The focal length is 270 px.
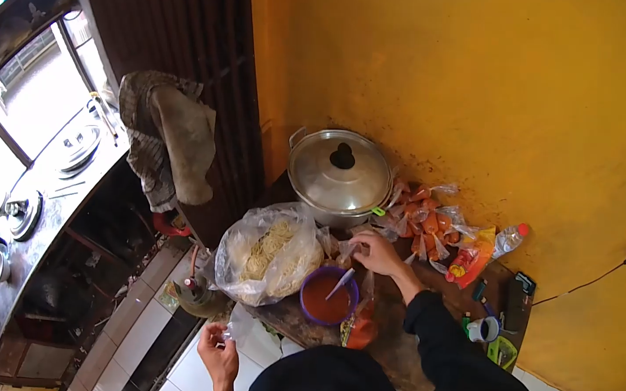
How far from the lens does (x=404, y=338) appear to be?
0.591m

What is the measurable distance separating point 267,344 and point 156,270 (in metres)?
0.888

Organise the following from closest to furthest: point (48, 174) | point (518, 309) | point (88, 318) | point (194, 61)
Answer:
point (194, 61) → point (518, 309) → point (48, 174) → point (88, 318)

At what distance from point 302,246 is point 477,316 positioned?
541 millimetres

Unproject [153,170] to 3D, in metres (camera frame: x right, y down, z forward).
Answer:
(-0.279, -0.049, 0.417)

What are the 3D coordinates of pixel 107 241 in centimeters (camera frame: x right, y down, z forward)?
(-127.3, 26.5, 130.5)

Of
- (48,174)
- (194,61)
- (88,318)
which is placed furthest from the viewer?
(88,318)

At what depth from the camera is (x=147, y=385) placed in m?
0.975

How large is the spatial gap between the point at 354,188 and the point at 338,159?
76 millimetres

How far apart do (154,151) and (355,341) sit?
1.825ft

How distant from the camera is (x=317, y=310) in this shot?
581 millimetres

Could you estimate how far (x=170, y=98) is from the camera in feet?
1.134

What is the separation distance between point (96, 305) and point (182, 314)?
0.781 meters

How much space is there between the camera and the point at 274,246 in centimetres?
65.7

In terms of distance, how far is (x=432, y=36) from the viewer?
41.0 centimetres

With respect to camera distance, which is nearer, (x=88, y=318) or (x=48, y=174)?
(x=48, y=174)

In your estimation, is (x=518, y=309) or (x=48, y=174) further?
(x=48, y=174)

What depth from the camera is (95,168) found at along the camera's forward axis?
0.970 meters

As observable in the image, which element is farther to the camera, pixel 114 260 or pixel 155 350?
pixel 114 260

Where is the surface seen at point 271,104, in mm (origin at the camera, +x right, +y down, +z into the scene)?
(-128, -290, 820)

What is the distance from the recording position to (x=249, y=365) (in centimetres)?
110.2

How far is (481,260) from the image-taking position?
2.045 ft

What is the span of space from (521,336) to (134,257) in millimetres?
1984
